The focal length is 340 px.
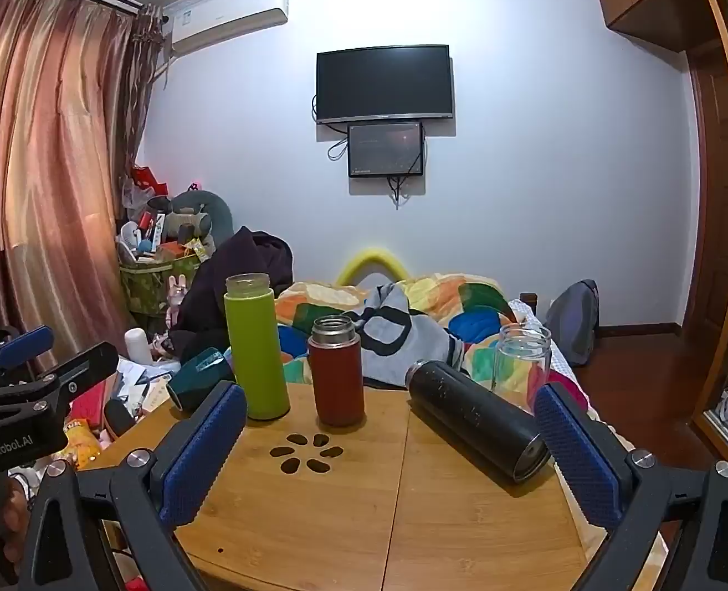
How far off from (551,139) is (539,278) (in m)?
0.825

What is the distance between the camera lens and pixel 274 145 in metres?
1.857

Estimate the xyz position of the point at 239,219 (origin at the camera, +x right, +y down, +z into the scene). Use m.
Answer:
(-0.792, -0.476, 2.034)

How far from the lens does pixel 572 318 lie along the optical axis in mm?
1598

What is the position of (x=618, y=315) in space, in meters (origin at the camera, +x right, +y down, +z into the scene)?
(1.666, 0.138, 1.804)

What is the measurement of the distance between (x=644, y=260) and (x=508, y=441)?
86.83 inches

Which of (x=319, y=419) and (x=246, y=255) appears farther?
(x=246, y=255)

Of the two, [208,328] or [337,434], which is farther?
[208,328]

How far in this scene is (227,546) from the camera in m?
0.215

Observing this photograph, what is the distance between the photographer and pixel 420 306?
3.609ft

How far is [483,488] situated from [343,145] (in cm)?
185.1

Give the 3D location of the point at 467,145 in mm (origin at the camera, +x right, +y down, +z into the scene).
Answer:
(555, -821, 1685)

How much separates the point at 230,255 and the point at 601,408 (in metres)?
1.714

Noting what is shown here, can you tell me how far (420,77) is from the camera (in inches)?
61.13

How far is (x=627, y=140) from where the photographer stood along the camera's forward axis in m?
1.464

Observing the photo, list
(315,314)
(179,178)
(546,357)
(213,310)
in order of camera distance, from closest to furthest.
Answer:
(546,357), (315,314), (213,310), (179,178)

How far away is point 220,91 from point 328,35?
78.1 cm

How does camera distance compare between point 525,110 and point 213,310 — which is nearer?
point 213,310

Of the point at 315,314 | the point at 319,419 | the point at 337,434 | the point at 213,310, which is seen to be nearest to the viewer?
the point at 337,434

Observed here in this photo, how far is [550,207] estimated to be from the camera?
5.570 feet

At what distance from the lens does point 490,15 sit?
1.390 meters

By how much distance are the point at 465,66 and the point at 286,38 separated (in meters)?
1.091

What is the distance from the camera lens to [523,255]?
1.815m
